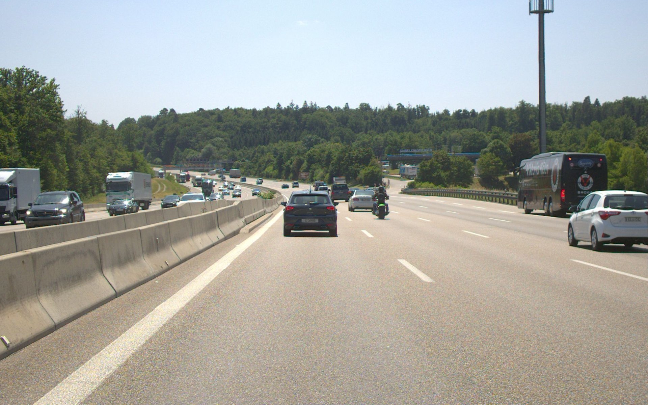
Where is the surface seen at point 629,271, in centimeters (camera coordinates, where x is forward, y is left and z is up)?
(2130, -567, -134)

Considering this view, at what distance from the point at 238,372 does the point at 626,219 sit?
1891cm

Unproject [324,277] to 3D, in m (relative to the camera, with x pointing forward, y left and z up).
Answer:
(19.12, -0.04, -1.30)

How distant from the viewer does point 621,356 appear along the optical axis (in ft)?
34.3

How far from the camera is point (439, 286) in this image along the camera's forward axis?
17.7 meters

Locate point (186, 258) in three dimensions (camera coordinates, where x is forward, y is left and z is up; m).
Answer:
(21.79, 2.56, -1.13)

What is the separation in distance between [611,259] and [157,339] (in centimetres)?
1567

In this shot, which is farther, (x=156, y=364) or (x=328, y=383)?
(x=156, y=364)

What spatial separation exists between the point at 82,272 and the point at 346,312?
3.16 metres

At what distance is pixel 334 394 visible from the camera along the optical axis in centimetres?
857

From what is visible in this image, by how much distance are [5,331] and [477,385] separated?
161 inches

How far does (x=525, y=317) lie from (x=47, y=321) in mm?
5544

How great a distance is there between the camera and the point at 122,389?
8595 millimetres

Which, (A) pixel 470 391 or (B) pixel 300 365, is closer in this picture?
(A) pixel 470 391

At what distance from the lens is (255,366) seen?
9714 millimetres

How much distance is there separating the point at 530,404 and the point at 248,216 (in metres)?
32.7

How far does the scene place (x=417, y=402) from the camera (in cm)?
817

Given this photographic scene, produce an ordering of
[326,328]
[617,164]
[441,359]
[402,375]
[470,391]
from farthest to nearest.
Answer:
1. [617,164]
2. [326,328]
3. [441,359]
4. [402,375]
5. [470,391]

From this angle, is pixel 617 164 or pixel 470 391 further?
pixel 617 164

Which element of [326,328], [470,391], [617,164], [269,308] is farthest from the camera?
[617,164]

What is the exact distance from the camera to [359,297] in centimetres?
1575

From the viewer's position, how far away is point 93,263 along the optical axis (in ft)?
46.7

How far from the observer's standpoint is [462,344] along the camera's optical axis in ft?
36.9
